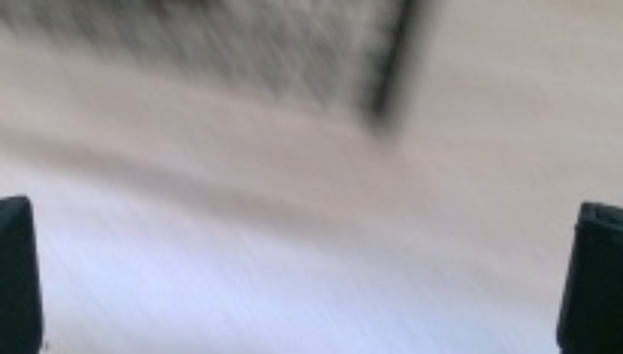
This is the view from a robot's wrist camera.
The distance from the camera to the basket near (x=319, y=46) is 20 centimeters.
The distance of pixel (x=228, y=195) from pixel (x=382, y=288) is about 4 centimeters.
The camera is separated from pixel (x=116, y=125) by 17 centimeters.
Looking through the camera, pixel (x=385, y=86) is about 16 centimeters away.
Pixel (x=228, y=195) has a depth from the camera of 16 centimeters.
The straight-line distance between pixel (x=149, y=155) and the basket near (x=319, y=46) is 6 centimeters.
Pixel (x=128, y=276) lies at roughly 15 centimeters from the camera.
